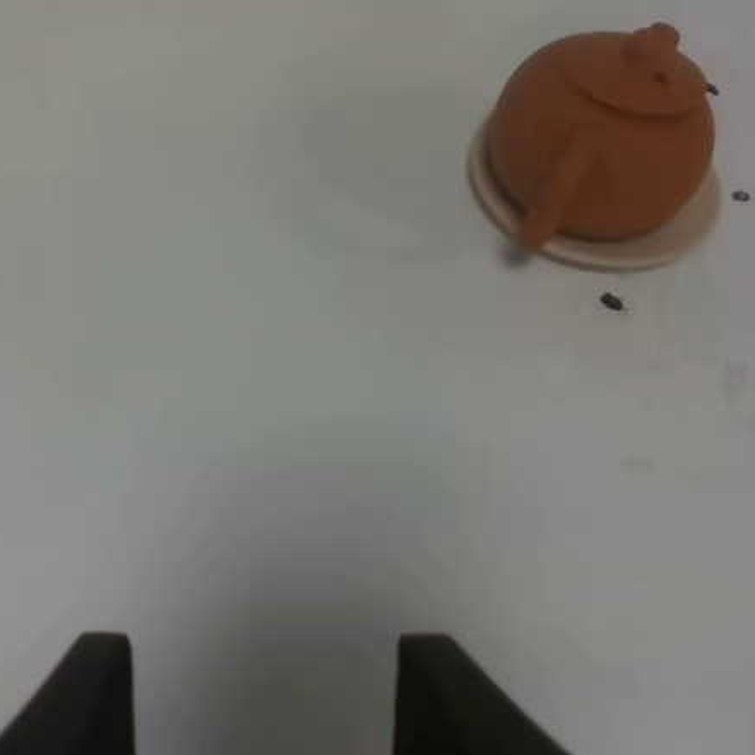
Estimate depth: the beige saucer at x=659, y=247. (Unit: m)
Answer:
0.456 metres.
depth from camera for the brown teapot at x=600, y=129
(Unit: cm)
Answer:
41.2 centimetres from the camera.
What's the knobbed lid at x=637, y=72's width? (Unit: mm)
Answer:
Around 49 millimetres across.
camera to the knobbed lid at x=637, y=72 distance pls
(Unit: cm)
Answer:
It's roughly 41.2 centimetres from the lens.
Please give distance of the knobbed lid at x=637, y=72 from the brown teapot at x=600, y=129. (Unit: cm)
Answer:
Approximately 2.7 centimetres.
